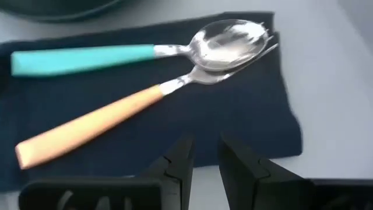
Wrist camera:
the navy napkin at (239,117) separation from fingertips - 4.3 centimetres
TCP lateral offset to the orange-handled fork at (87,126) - left: 8.2 centimetres
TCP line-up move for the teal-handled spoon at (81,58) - left: 9.4 centimetres, up: 3.9 centimetres
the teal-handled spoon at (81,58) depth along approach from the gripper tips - 5.6 centimetres
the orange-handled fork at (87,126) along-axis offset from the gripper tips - 2.5 centimetres
